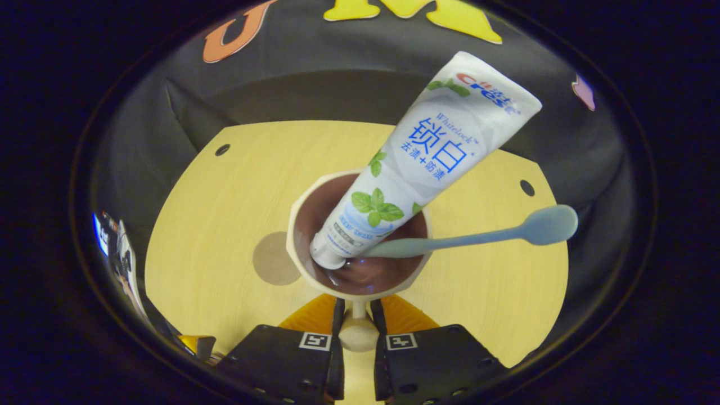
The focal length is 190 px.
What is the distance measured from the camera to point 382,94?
14.18 inches

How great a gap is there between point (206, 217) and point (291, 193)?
0.167 m

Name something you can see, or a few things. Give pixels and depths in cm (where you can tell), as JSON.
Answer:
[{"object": "light blue toothbrush", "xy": [484, 236]}, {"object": "round brown coaster", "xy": [275, 259], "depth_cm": 18.7}, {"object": "white toothpaste tube", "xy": [427, 152], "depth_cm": 6.5}, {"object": "cup", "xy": [298, 225], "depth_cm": 9.5}]

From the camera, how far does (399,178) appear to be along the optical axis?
0.073 metres

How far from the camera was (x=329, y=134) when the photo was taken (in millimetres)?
308

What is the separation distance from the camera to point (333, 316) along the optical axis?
0.296 feet

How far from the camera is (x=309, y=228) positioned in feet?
0.351

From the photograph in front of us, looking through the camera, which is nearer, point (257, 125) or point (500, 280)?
point (500, 280)

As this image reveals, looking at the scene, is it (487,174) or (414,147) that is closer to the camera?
(414,147)

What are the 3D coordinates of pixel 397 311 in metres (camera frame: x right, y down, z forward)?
(0.023, 0.074, 0.093)

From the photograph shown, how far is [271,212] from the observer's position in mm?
215

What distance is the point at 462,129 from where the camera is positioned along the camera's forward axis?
0.057 metres

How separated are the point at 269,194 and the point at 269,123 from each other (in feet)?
0.853

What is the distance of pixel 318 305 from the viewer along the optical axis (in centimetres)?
10.4

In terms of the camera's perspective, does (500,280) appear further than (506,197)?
No

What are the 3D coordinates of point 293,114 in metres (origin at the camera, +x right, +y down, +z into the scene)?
(-0.197, -0.310, 0.433)

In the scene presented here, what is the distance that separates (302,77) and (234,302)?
541 millimetres

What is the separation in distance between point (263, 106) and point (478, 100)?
0.591 meters
